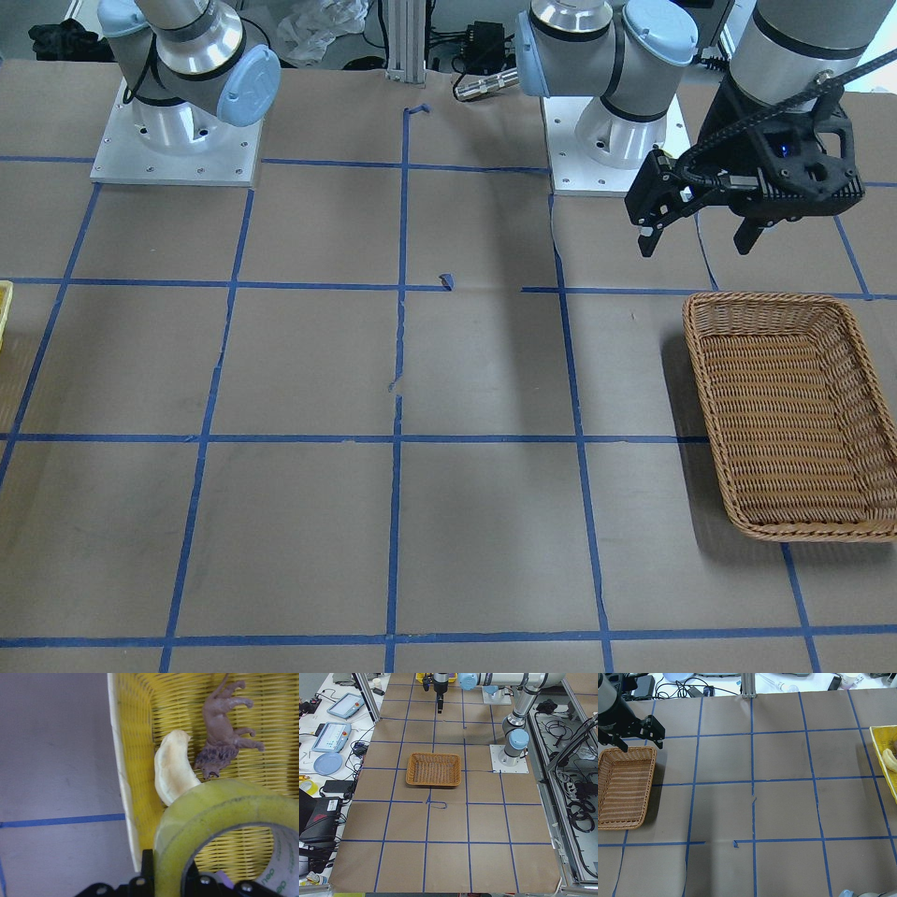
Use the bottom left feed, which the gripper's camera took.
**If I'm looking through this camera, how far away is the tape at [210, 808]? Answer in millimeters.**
114 mm

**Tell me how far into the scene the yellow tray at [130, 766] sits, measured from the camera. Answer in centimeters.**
24.6 cm

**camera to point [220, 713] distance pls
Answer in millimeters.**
247 mm

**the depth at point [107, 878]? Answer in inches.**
13.2 in

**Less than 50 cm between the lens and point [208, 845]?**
yes

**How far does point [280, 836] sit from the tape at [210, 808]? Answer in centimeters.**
7.4 cm

